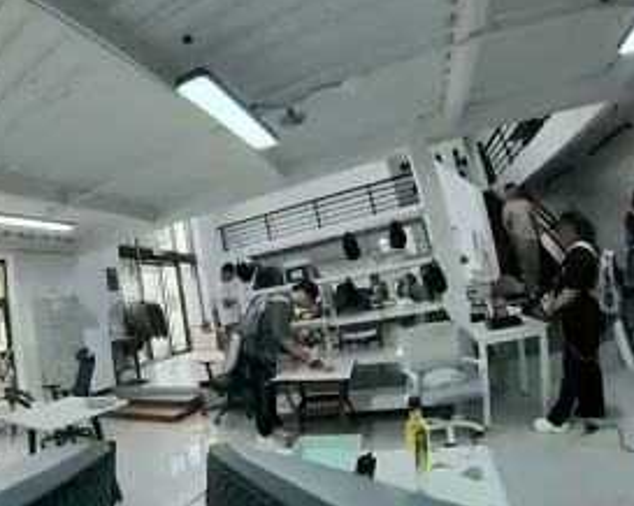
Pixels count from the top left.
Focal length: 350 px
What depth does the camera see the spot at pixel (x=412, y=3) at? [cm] 218.1 cm
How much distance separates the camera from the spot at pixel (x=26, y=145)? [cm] 216.7 cm
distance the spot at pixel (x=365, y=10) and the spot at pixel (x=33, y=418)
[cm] 341.1 cm
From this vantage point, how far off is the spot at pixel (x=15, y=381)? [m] 3.676 m
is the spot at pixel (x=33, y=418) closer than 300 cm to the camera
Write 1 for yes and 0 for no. 1
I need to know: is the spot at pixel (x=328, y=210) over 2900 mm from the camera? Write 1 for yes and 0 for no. 1
